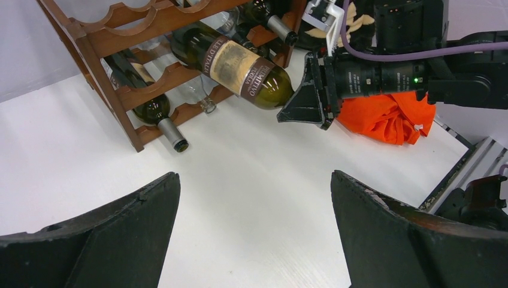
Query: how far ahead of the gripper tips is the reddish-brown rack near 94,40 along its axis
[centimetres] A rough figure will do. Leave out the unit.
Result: 22
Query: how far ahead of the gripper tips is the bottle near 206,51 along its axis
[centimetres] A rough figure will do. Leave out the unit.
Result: 29
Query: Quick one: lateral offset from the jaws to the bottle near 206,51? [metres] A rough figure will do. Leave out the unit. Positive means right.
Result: -0.08
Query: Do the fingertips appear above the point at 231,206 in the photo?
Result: yes
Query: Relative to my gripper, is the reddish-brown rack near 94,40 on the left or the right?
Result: left
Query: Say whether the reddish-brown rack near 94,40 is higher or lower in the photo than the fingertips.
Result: higher
